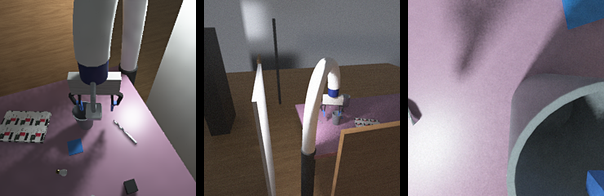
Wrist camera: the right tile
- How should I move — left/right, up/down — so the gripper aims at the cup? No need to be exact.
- 64 mm to the right, then 5 mm up
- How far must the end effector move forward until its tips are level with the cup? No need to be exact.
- 42 mm
